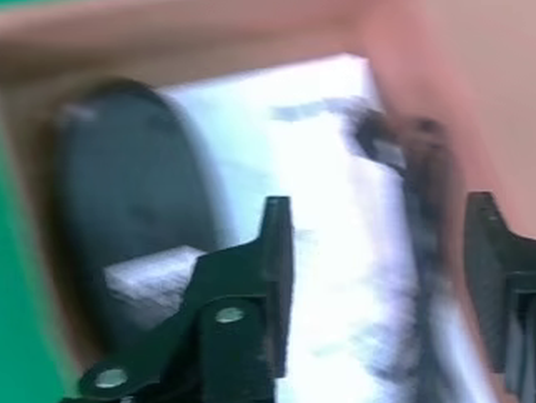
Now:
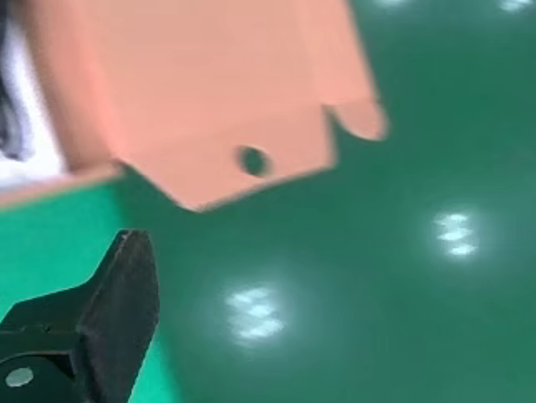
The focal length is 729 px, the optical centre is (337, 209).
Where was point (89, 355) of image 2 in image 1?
on the gripper
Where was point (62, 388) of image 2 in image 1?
on the gripper
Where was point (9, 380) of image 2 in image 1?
on the gripper
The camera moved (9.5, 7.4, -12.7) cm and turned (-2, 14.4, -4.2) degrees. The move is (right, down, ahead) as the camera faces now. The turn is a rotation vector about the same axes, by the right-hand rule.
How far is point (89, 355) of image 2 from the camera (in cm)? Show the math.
Same point in image 1: it moves with the camera, so can't triangulate
Depth by eye ≈ 11.2 cm
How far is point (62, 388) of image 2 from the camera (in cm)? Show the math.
Same point in image 1: it moves with the camera, so can't triangulate
Depth by eye ≈ 9.7 cm
